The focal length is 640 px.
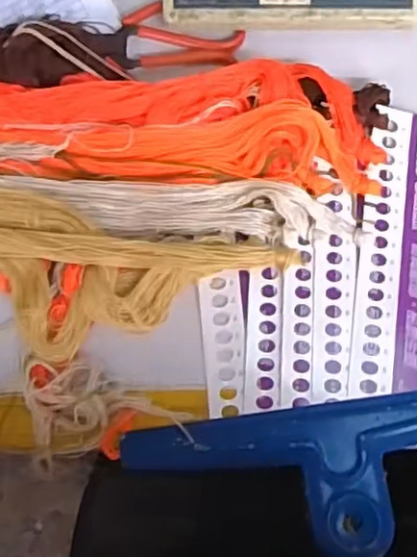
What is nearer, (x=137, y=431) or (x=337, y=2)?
(x=137, y=431)

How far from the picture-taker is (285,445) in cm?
42.8

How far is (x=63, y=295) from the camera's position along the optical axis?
46.1 cm

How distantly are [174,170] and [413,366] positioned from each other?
22.4 cm

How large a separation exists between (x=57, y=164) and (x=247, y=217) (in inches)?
5.85

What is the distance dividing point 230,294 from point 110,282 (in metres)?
0.09

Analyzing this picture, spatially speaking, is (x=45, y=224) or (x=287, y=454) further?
(x=45, y=224)

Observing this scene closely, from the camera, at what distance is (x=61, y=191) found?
0.48 meters

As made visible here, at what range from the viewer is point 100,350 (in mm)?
454

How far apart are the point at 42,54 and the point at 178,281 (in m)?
0.21

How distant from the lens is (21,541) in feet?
3.40

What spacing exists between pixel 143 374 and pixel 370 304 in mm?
170

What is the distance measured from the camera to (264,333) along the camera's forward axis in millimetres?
455

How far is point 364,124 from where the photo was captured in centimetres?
48.1

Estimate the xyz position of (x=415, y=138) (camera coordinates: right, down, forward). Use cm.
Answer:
(16.1, -10.9, 48.9)

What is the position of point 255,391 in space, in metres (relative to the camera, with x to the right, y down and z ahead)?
(0.033, 0.079, 0.444)

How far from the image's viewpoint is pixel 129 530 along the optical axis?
565 millimetres

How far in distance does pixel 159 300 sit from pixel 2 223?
126 millimetres

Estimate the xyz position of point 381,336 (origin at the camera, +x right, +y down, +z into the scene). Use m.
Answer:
(0.125, 0.041, 0.450)

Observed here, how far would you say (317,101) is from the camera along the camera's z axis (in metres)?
0.48
